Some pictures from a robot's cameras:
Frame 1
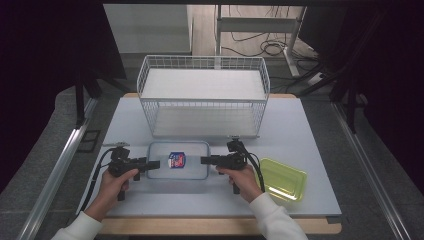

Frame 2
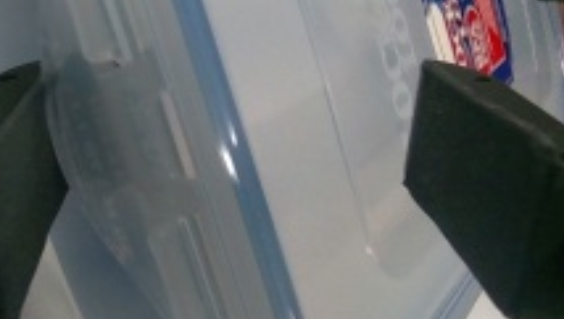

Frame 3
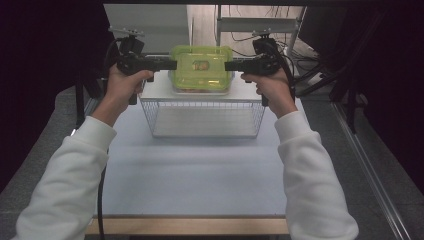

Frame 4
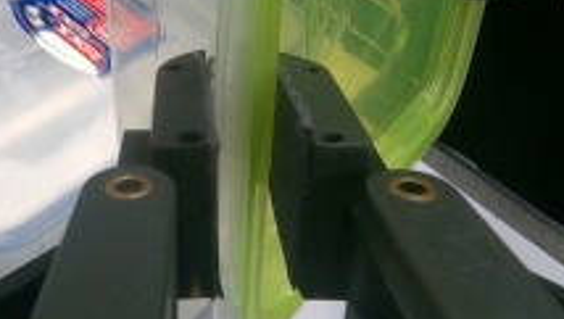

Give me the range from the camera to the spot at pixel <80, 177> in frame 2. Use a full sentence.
From the lens, the spot at pixel <80, 177> in frame 2 is about 9.6 cm away.
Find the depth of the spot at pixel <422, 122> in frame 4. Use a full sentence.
The estimated depth of the spot at pixel <422, 122> in frame 4 from the camera is 22.3 cm.
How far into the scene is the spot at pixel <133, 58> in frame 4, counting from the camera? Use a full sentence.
The z-distance from the camera to the spot at pixel <133, 58> in frame 4 is 16.5 cm.
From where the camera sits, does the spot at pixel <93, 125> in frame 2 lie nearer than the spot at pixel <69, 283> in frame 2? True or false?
True.
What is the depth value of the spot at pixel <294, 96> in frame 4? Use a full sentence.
From where the picture was taken, the spot at pixel <294, 96> in frame 4 is about 9.7 cm away.
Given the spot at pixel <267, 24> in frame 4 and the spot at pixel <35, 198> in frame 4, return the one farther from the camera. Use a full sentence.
Of the spot at pixel <267, 24> in frame 4 and the spot at pixel <35, 198> in frame 4, the one farther from the camera is the spot at pixel <35, 198> in frame 4.
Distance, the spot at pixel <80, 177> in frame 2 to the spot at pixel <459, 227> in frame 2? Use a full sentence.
Taking depth into account, the spot at pixel <80, 177> in frame 2 and the spot at pixel <459, 227> in frame 2 are 6.4 cm apart.
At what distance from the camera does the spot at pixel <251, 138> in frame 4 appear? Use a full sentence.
Along the camera's viewing axis, the spot at pixel <251, 138> in frame 4 is 10.2 cm out.
